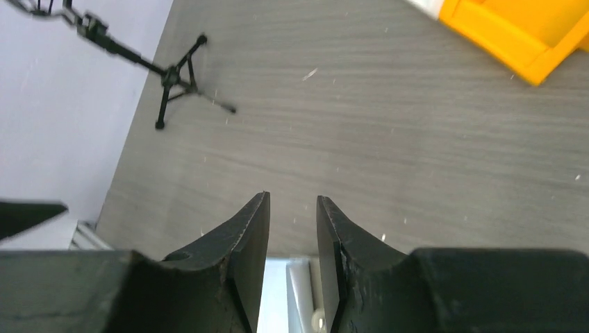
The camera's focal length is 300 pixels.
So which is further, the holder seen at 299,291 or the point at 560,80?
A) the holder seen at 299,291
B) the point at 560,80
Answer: A
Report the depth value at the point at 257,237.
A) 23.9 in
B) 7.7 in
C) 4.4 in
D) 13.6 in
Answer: C
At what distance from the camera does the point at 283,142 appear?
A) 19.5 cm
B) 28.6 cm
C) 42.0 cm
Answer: C
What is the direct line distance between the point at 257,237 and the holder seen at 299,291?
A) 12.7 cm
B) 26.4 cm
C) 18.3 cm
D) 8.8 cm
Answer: B
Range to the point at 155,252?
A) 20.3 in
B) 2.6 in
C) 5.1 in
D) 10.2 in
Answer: A
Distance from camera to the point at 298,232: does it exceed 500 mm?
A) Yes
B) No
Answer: B
